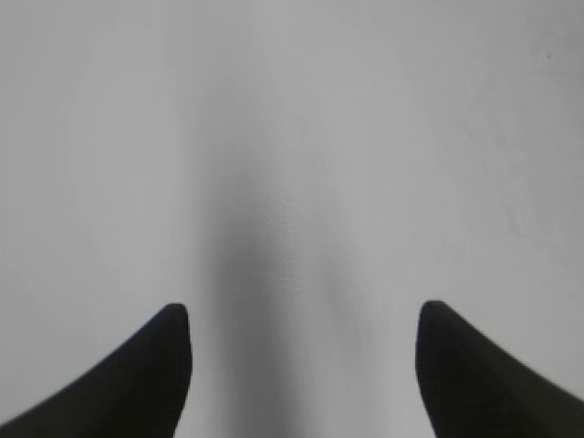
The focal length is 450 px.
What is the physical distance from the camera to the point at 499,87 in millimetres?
368

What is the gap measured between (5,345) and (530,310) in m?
0.41

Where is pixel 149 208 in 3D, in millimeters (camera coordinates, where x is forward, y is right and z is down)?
(383, -122, 4)

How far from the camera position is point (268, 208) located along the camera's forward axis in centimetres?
36.9

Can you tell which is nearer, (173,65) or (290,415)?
(290,415)

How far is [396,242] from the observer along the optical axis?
1.140ft

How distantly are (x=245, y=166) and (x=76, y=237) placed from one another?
0.16m

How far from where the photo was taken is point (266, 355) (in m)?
0.34

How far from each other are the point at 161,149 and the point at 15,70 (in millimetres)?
180

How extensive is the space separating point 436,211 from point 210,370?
0.693ft

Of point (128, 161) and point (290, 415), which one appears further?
point (128, 161)

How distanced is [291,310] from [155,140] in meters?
0.19

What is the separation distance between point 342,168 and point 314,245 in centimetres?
6.8

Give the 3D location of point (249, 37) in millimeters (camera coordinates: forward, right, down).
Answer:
(413, -39, -152)

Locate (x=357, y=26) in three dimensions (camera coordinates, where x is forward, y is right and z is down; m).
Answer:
(0.400, 0.058, -0.157)

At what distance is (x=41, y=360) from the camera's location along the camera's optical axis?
0.36 m

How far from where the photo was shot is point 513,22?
381 millimetres

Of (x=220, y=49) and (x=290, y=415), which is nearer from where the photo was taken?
(x=290, y=415)

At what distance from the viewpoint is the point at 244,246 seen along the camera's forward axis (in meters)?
0.36

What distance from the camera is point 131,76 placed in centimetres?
42.0

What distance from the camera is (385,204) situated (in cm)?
35.6
